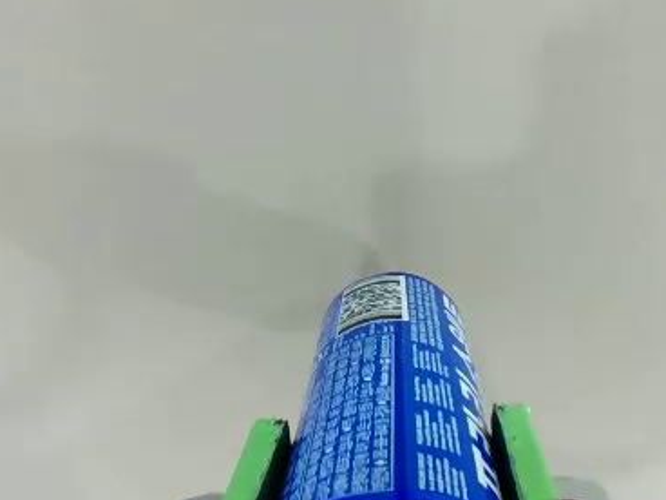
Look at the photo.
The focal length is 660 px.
Give me the range from the camera to the surface at <319, 448>. Tell me briefly.
Answer: The camera is 11.3 centimeters from the surface at <319, 448>.
Let me know the depth of the surface at <15, 406>. Tell me briefly.
Answer: Close to 31.6 centimeters.
Can you tell me which is farther away, the surface at <66, 361> or the surface at <397, 365>? Tell me briefly.
Answer: The surface at <66, 361>, I'd say.
Which one is more distant from the lens: the surface at <494, 82> or the surface at <473, 316>? Tell me briefly.
Answer: The surface at <473, 316> is deeper.
